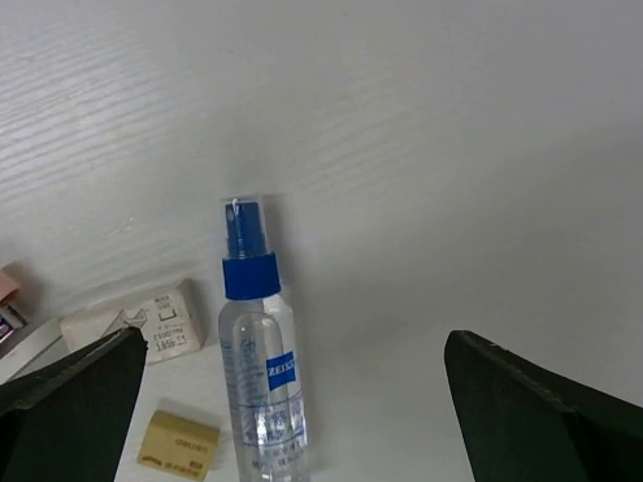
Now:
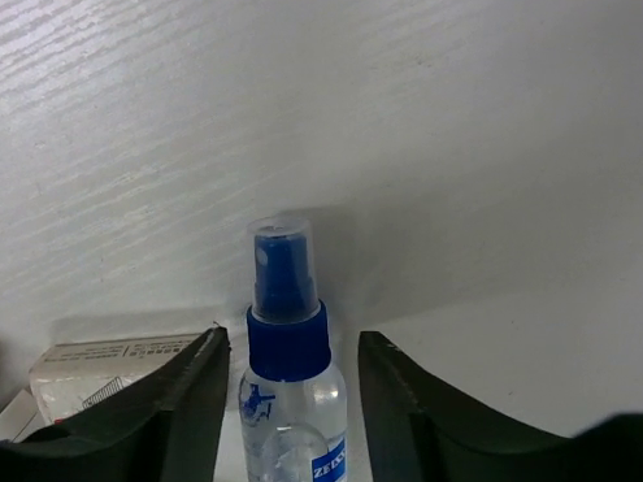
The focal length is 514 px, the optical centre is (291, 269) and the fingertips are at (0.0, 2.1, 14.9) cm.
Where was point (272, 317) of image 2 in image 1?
[239, 256]
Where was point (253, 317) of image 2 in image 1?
[226, 259]
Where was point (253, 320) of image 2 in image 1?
[226, 260]
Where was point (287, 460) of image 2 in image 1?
[251, 361]
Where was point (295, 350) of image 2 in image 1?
[255, 277]
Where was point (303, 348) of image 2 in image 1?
[261, 276]
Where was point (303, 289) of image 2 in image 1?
[259, 239]
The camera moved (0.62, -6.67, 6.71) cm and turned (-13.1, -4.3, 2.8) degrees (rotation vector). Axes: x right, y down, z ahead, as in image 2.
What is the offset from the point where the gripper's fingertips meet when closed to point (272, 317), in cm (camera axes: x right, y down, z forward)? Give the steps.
Same point in image 1: (239, 256)
Lens distortion: small
Corrected for the turn = (239, 256) rotated by (13.1, 4.3, -2.8) degrees = (273, 138)
Disparity in y = 138 - 317 = -179 px
Pixels from centre = 138 - 269 = -131 px
Depth = (focal length · move down - pixels from centre · move ahead) / disparity = (514 · (-6.67) - (-131) · 6.71) / (-179) = (-3428.38 - (-879.01)) / (-179) = -2549.37 / (-179) = 14.2 cm
Right of the camera = (x - centre x) · depth / focal length = (272 - 291) · 14.2 / 514 = -0.5 cm
Down from the camera = (y - centre y) · depth / focal length = (317 - 269) · 14.2 / 514 = 1.3 cm
From the fingertips = (right, down, depth) - fingertips = (-0.5, 1.3, 14.2) - (0.0, 2.1, 14.9) = (-0.5, -0.8, -0.7) cm
Would the fingertips close on that exact spot? maybe
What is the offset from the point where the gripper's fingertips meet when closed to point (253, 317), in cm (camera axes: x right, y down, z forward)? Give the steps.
Same point in image 1: (226, 259)
Lens distortion: small
Corrected for the turn = (226, 259) rotated by (13.1, 4.3, -2.8) degrees = (260, 142)
Disparity in y = 142 - 317 = -175 px
Pixels from centre = 142 - 269 = -127 px
Depth = (focal length · move down - pixels from centre · move ahead) / disparity = (514 · (-6.67) - (-127) · 6.71) / (-175) = (-3428.38 - (-852.17)) / (-175) = -2576.21 / (-175) = 14.7 cm
Right of the camera = (x - centre x) · depth / focal length = (253 - 291) · 14.7 / 514 = -1.1 cm
Down from the camera = (y - centre y) · depth / focal length = (317 - 269) · 14.7 / 514 = 1.4 cm
From the fingertips = (right, down, depth) - fingertips = (-1.1, 1.4, 14.7) - (0.0, 2.1, 14.9) = (-1.1, -0.7, -0.2) cm
Would the fingertips close on that exact spot? yes
